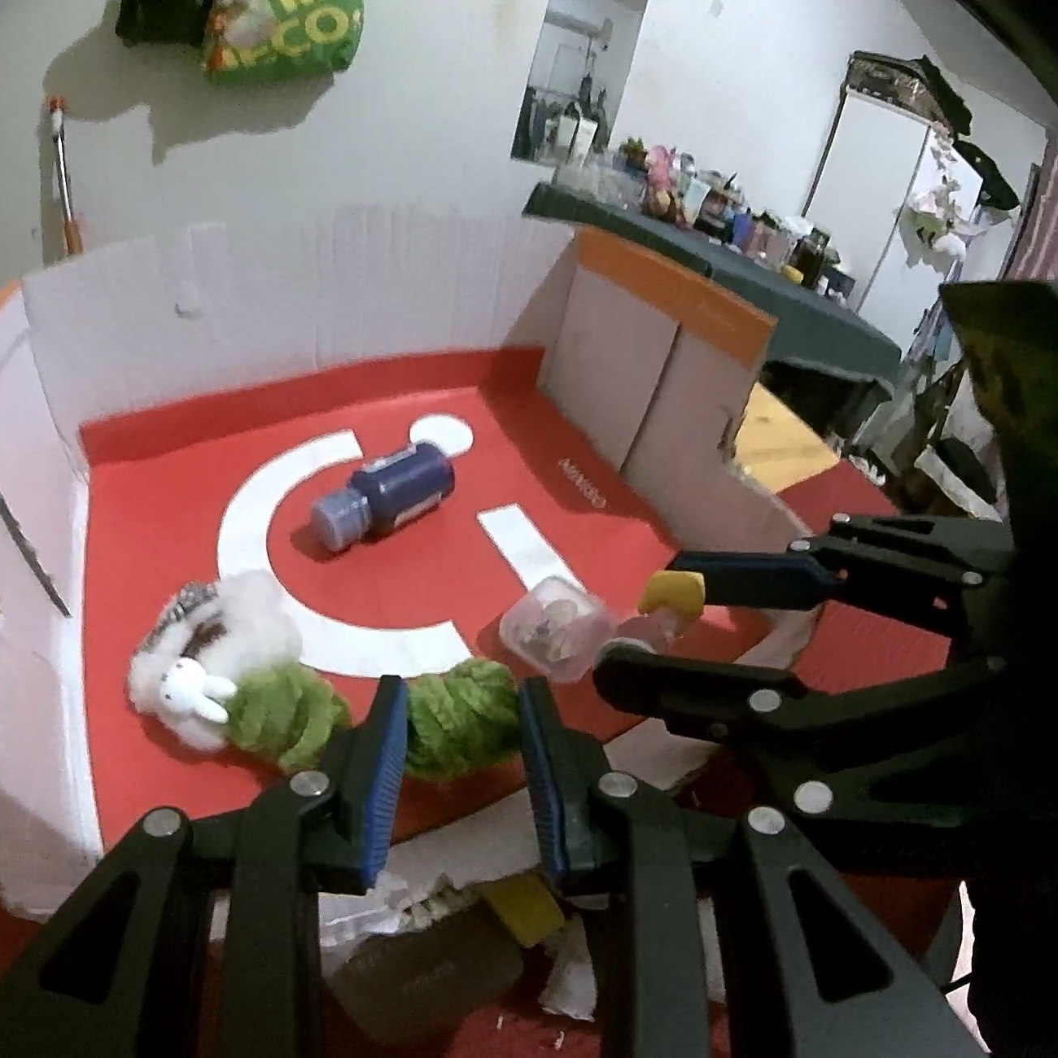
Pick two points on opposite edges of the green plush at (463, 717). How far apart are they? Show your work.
Physical size ≈ 2.7 cm
Edges: (463, 662), (463, 776)
Apparent size = 776 - 662 = 114 px
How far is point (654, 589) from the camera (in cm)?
13.5
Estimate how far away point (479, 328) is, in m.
0.231
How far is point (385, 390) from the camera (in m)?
0.235
